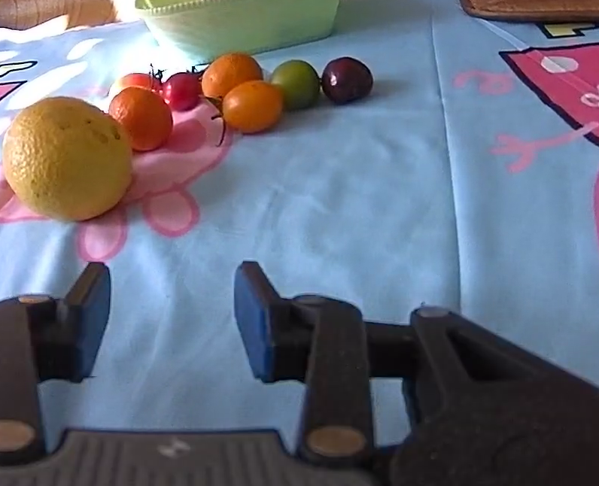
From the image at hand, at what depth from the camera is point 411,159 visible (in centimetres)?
27.4

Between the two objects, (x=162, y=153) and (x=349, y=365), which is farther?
(x=162, y=153)

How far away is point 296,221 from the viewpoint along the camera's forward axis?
25.2 cm

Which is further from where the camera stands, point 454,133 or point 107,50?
point 107,50

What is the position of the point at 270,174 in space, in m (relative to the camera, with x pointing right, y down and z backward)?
(-0.015, -0.035, -0.282)

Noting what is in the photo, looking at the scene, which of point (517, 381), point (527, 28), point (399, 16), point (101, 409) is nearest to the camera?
point (517, 381)

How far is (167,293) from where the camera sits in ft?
0.74

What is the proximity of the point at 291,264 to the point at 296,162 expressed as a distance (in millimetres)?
74

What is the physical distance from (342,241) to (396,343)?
0.479ft

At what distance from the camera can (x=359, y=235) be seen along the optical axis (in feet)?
0.78

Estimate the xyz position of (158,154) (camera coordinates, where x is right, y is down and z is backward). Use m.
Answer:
(-0.080, -0.050, -0.309)

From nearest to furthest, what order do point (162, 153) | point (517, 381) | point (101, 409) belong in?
point (517, 381)
point (101, 409)
point (162, 153)

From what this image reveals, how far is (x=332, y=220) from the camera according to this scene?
0.816ft

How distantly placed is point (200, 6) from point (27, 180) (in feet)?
0.66

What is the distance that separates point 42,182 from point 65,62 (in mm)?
288

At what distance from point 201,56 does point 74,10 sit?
0.982ft

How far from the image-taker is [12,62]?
510 mm

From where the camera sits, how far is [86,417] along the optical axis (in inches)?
7.24

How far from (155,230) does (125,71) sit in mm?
223

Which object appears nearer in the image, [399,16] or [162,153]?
[162,153]

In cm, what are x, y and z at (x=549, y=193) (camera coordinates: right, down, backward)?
(11.5, -1.7, -23.8)

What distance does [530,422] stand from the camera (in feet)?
0.21

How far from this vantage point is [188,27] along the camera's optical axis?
385 millimetres
